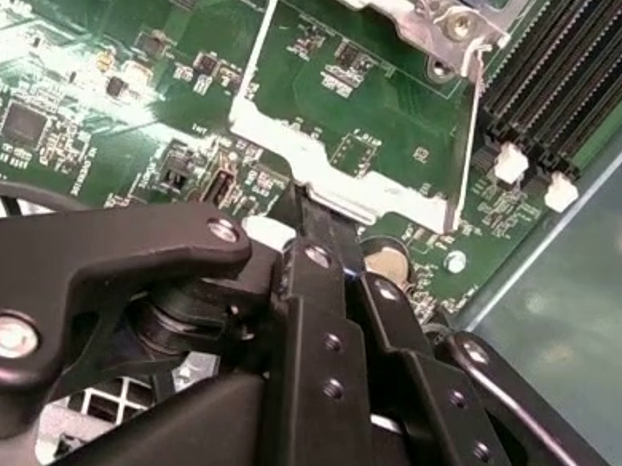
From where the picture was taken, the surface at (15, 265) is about 7.7 centimetres away.
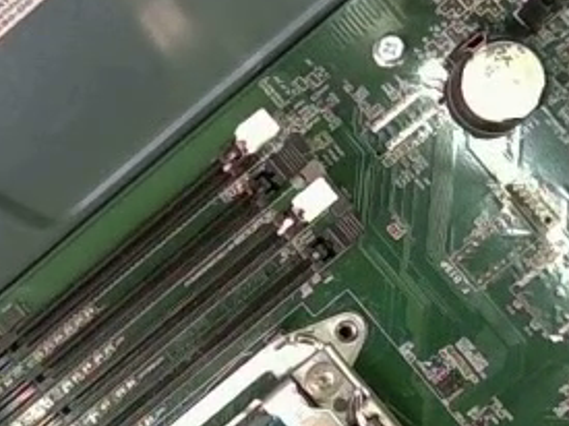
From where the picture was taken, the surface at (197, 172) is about 20.5 centimetres away.
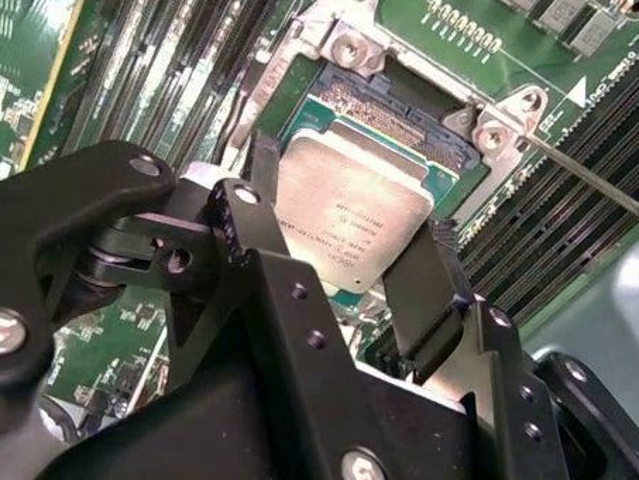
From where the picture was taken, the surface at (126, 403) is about 22.2 centimetres away.
